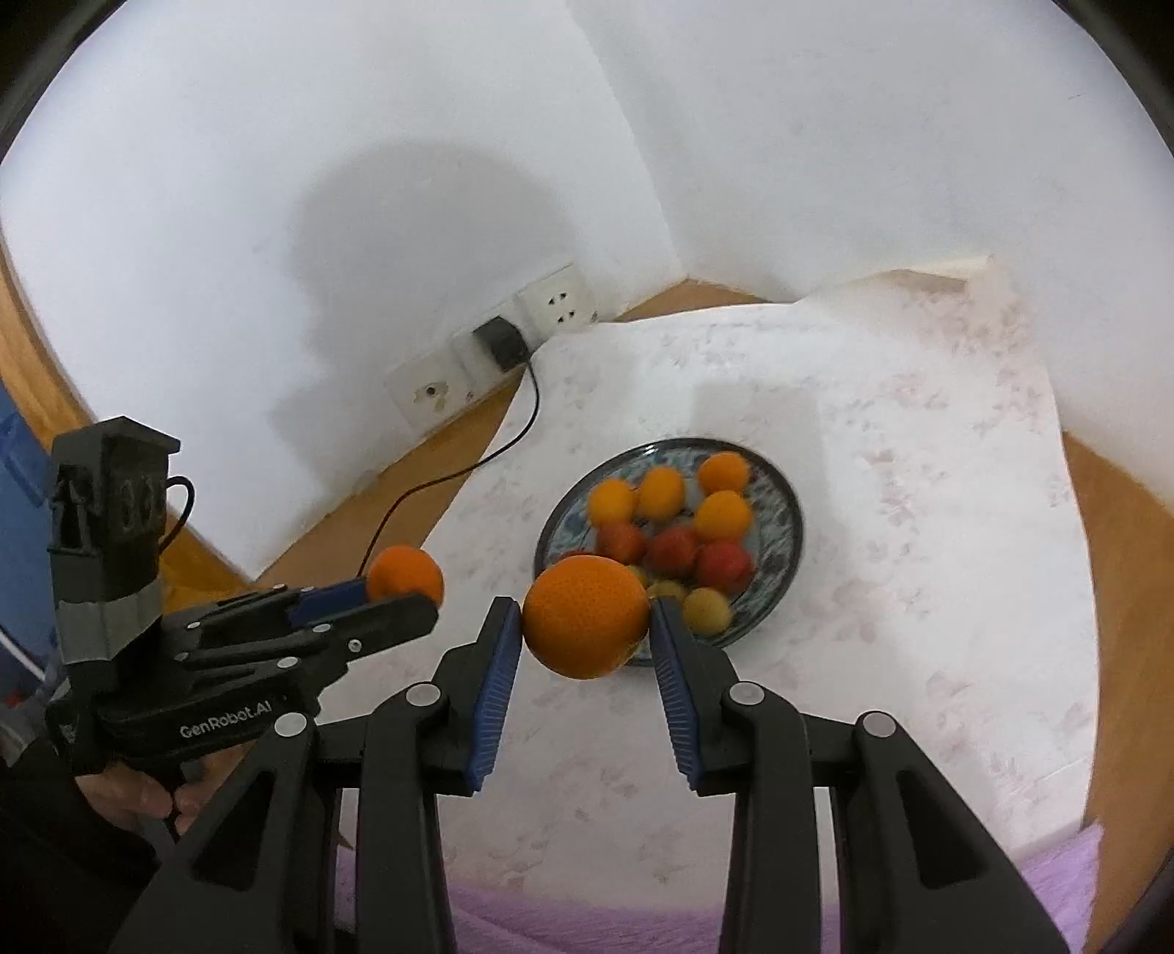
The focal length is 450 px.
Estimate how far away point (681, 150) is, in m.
0.404
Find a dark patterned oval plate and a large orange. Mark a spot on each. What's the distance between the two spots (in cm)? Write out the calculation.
Dark patterned oval plate: at (772, 541), depth ≈ 25.9 cm
Large orange: at (585, 614), depth ≈ 11.2 cm
Gap in the image plane ≈ 11.4 cm
Depth gap = 25.9 − 11.2 = 14.7 cm
Straight-line distance = √(gap in the image plane² + depth gap²) = √(11.4² + 14.7²) = 18.6 cm
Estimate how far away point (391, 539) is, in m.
0.426
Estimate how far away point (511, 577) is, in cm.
33.1
